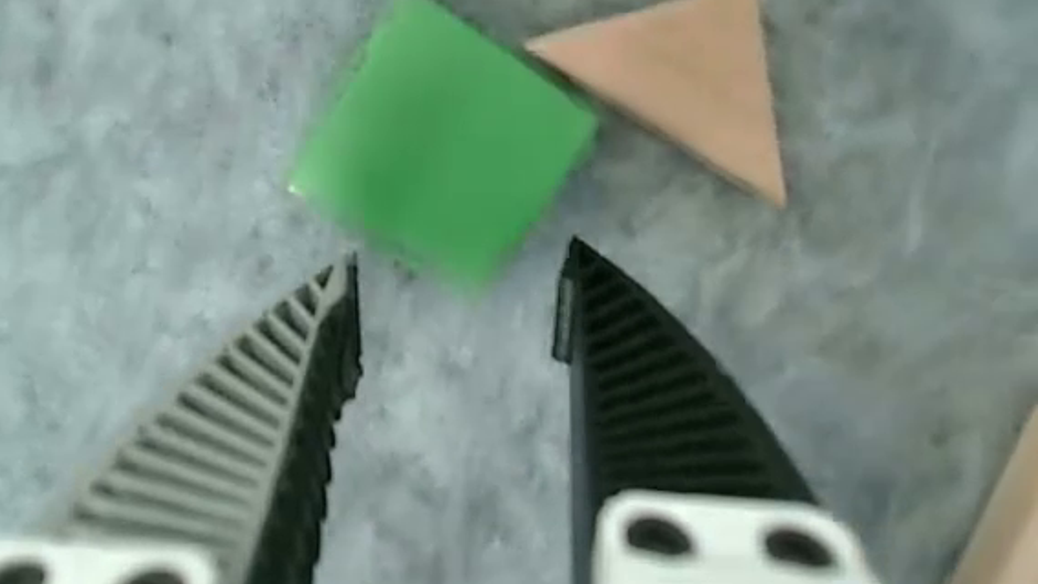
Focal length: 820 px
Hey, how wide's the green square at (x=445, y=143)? 3.5 cm.
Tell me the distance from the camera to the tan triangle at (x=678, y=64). 12.2 cm.
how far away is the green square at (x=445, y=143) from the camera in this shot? 12.2 cm.
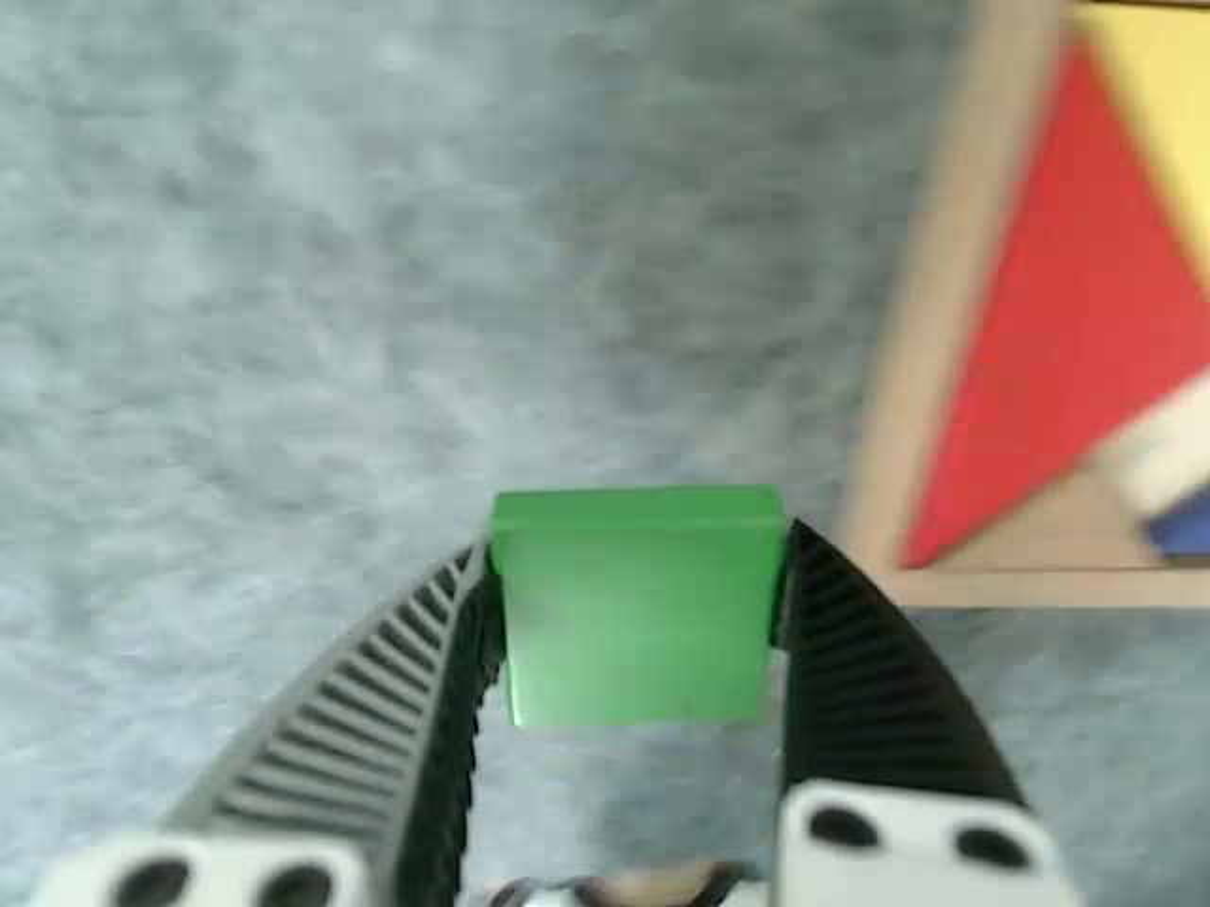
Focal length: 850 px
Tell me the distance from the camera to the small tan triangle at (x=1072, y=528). 17.7 cm.
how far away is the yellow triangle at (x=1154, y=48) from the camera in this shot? 12.7 cm.
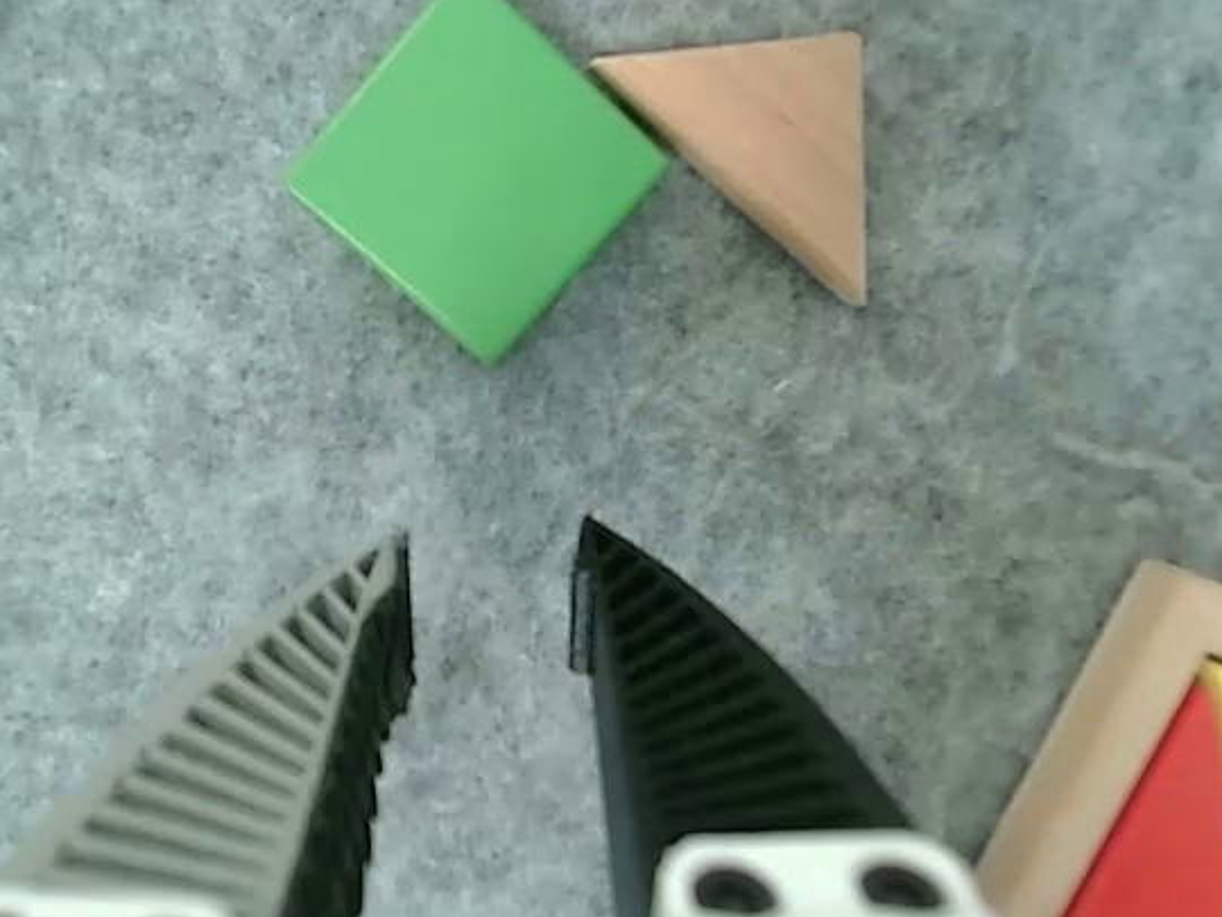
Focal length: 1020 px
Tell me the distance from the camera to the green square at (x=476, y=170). 12.7 cm.
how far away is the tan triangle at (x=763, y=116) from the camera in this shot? 13.0 cm.
